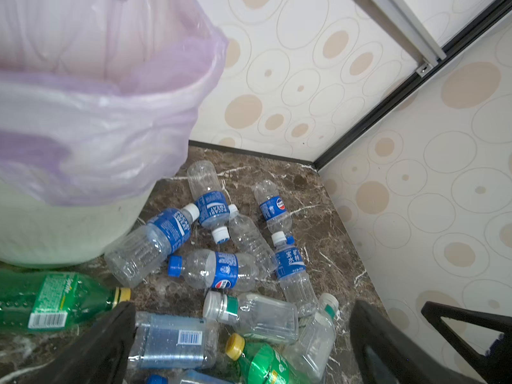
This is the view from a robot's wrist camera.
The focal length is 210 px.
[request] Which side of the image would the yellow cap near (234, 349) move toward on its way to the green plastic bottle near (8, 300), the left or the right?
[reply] Left
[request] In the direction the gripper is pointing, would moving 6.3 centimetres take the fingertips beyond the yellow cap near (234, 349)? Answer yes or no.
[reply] No
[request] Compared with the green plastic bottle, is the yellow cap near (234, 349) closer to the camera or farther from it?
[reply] Farther
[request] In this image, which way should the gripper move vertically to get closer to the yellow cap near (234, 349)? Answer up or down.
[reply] Down
